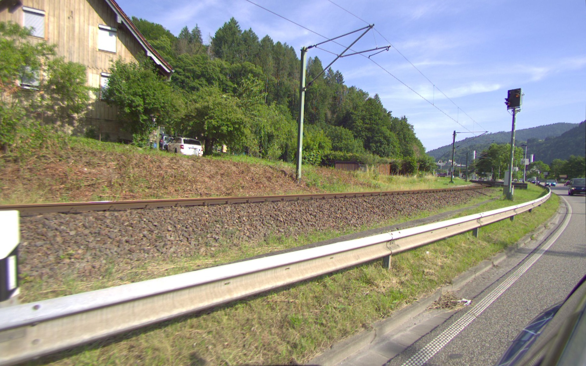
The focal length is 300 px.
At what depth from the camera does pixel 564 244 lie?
7.26m

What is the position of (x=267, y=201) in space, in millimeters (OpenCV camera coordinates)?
(-543, 534, 7677)

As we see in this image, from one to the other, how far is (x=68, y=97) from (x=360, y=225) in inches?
613

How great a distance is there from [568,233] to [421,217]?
163 inches

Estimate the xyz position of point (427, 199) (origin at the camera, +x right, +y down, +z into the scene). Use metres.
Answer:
(6.18, 0.83, 13.53)

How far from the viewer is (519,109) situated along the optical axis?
1756cm

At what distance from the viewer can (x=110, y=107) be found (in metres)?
17.5

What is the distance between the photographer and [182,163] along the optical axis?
44.4ft

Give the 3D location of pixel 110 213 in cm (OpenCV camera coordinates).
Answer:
(-301, 55, 509)

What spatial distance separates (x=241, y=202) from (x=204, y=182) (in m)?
5.87

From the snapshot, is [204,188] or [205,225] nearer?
[205,225]

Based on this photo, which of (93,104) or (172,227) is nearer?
(172,227)

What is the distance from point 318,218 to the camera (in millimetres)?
7604

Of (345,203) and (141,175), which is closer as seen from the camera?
(345,203)

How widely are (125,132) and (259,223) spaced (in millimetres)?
15021

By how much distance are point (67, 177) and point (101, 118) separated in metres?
8.80

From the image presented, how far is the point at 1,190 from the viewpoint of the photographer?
829 centimetres

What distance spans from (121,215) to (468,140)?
153 feet

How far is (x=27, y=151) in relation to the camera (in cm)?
1012

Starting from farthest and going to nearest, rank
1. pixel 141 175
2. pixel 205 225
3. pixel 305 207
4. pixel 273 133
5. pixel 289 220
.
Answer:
pixel 273 133
pixel 141 175
pixel 305 207
pixel 289 220
pixel 205 225

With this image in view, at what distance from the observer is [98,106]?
1717cm

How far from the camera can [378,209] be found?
9.75 meters

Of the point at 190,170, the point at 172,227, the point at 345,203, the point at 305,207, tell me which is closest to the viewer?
the point at 172,227
